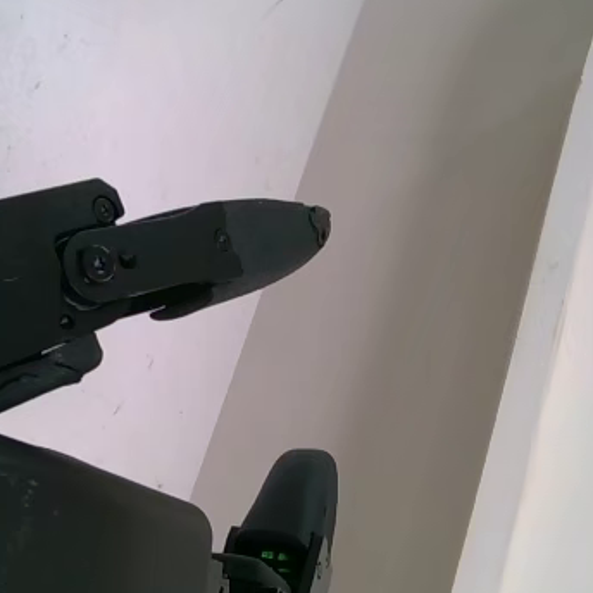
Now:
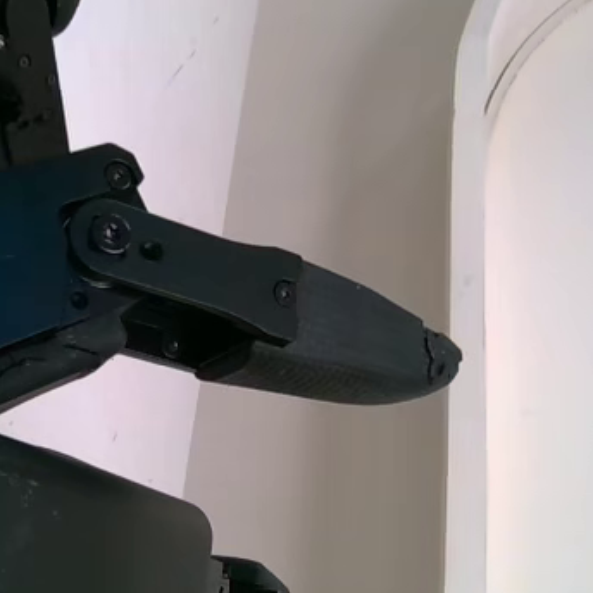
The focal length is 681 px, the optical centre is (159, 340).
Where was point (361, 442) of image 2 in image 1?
[403, 415]
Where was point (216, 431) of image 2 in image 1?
[258, 379]
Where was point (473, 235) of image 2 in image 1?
[568, 222]
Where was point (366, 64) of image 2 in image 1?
[492, 20]
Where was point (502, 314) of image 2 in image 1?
[582, 311]
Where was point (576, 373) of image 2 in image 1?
out of view
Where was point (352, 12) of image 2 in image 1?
out of view
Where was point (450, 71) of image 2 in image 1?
[585, 39]
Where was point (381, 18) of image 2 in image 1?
out of view
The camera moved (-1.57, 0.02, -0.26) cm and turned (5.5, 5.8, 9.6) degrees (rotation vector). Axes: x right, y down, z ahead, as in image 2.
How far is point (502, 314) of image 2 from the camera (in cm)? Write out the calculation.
In image 1: (582, 311)
Lens distortion: too large to triangulate
Depth ≈ 70.7 cm
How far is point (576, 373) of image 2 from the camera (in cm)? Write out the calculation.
In image 1: out of view, so can't triangulate
Depth ≈ 67.3 cm
